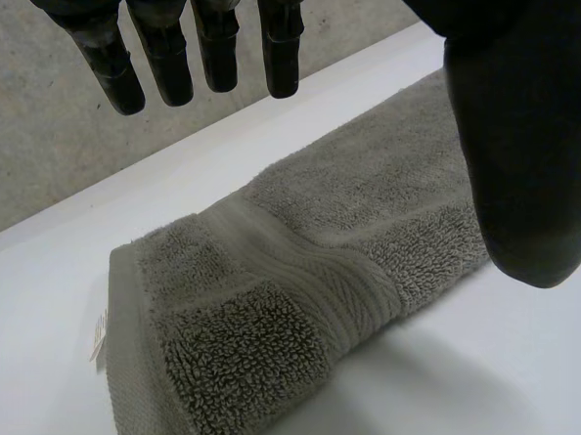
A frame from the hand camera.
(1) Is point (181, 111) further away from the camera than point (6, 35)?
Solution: yes
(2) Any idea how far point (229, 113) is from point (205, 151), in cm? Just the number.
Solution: 14.0
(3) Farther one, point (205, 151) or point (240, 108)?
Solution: point (240, 108)
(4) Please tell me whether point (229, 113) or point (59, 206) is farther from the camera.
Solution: point (229, 113)
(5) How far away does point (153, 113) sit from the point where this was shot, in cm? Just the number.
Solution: 61.5
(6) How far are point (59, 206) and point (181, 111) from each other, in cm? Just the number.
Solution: 23.7
